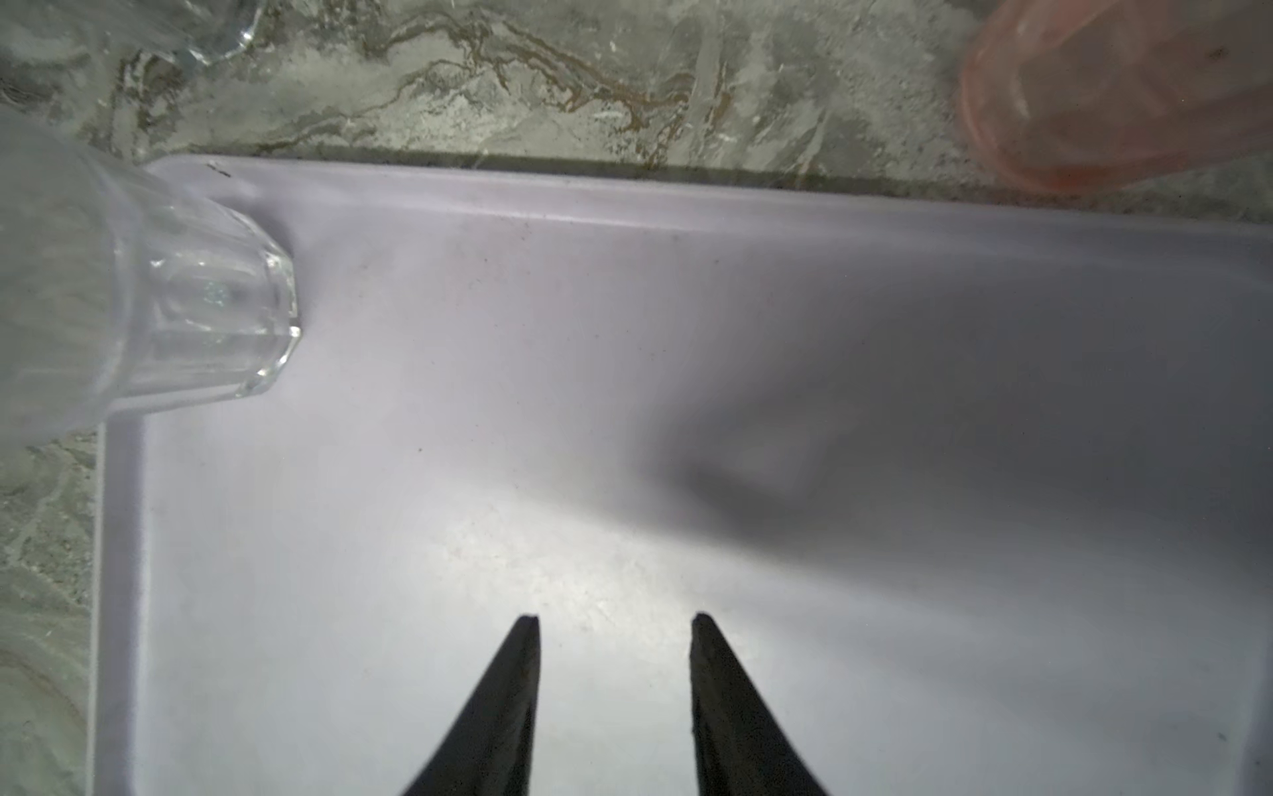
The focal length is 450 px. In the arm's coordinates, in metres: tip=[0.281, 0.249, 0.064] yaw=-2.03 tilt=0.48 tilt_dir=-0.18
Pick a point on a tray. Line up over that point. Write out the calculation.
Tray: at (904, 432)
Going straight down, the gripper lands at: (644, 556)
Offset right in the picture: about 0.078 m
Offset up in the picture: about 0.039 m
Picture right, in the arm's axes = (cos(yaw), sin(yaw)) = (cos(-2.03), sin(-2.03)) = (-0.443, -0.896)
Picture up, in the arm's axes = (-sin(yaw), cos(yaw)) = (0.896, -0.443)
Move = offset right * picture right + offset up * picture up = 0.078 * (-0.443, -0.896) + 0.039 * (0.896, -0.443) = (0.000, -0.087) m
Goal = tip + move = (0.281, 0.249) + (0.000, -0.087) = (0.281, 0.162) m
Distance to move = sqrt(0.000^2 + (-0.087)^2) = 0.087 m
Already lined up (within 0.02 m)? 0.087 >= 0.02, so no
